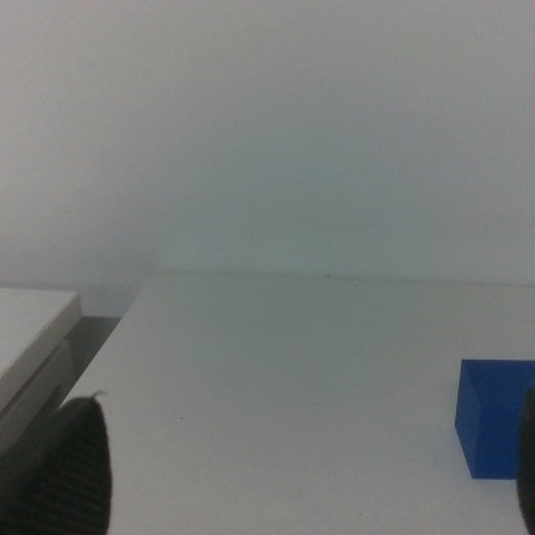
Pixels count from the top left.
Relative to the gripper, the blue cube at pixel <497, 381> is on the right.
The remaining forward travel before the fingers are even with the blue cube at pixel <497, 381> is 0.251 m.
